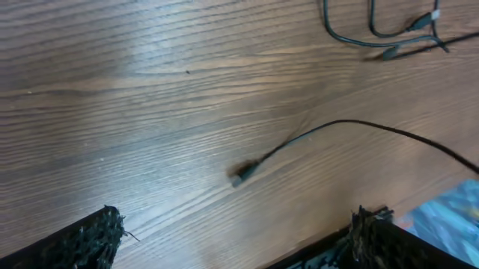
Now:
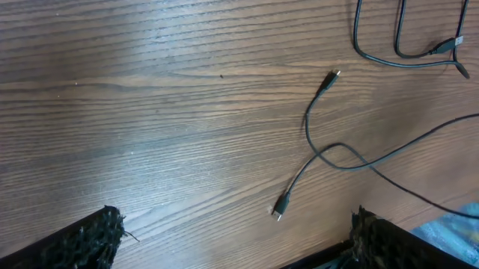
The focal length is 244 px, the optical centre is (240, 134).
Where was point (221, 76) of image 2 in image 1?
[187, 72]
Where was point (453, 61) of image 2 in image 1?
[433, 37]
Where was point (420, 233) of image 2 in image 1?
[420, 214]
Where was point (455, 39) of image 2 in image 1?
[431, 13]
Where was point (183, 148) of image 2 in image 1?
[156, 150]
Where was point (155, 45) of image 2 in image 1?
[111, 45]
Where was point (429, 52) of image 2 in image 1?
[407, 29]
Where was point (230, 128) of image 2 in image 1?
[204, 125]
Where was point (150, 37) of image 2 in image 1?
[105, 37]
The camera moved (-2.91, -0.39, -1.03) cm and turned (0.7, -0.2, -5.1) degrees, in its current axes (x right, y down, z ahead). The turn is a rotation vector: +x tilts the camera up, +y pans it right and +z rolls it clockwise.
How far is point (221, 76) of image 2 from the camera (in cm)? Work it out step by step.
In image 1: (187, 72)
Lens distortion: small
Without the rotation = (187, 72) rotated by (-0.7, 0.2, 5.1) degrees = (194, 71)
Shift in x = 194 - 221 = -27 px
Pixels from centre = 194 - 240 = -46 px
Depth = (focal length * move right - pixels from centre * move ahead) / shift = (244 * (-2.91) - (-46) * (-1.03)) / (-27) = (-710.04 - 47.38) / (-27) = -757.42 / (-27) = 28.1 cm
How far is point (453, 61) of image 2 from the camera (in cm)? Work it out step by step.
In image 1: (433, 37)
Lens distortion: small
Without the rotation = (433, 37) rotated by (-0.7, 0.2, 5.1) degrees = (441, 58)
Shift in x = 441 - 453 = -12 px
Pixels from centre = 441 - 240 = 201 px
Depth = (focal length * move right - pixels from centre * move ahead) / shift = (244 * (-2.91) - 201 * (-1.03)) / (-12) = (-710.04 - (-207.03)) / (-12) = -503.01 / (-12) = 41.9 cm
